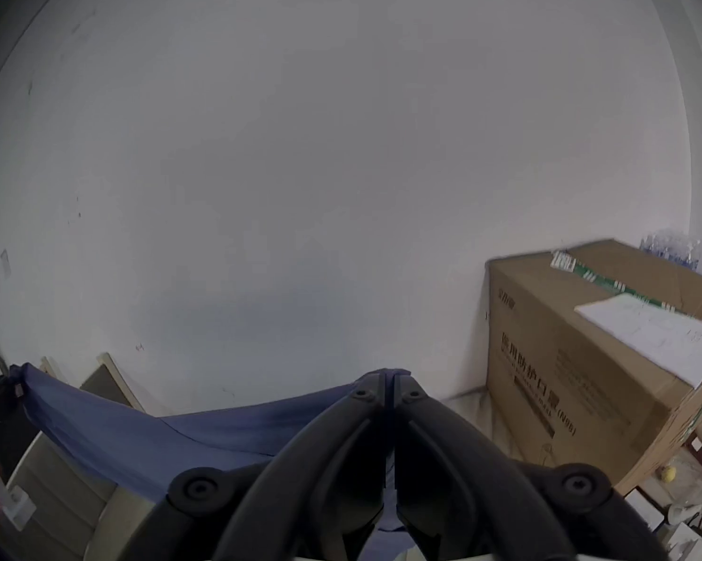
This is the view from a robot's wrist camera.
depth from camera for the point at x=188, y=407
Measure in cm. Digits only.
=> 92.2
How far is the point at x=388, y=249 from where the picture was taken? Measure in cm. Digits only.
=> 70.4
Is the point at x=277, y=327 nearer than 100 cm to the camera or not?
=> Yes.
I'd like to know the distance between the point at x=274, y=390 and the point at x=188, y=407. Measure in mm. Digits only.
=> 447
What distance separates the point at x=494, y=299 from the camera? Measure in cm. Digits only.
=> 70.9
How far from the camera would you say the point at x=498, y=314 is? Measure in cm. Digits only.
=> 68.9
